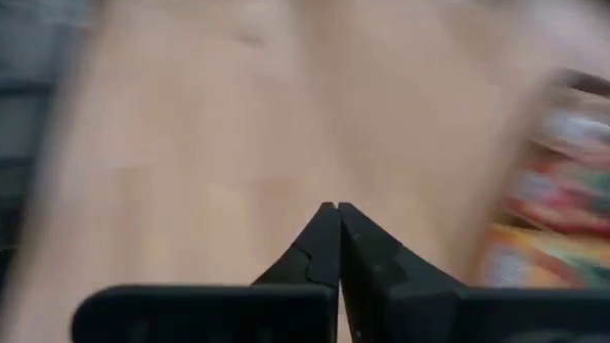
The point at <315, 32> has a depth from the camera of 17 in.
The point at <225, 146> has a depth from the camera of 13 in.
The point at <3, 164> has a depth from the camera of 12 in.
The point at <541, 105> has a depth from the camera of 15 in.
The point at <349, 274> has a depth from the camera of 3 in.
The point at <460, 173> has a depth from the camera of 12 in.
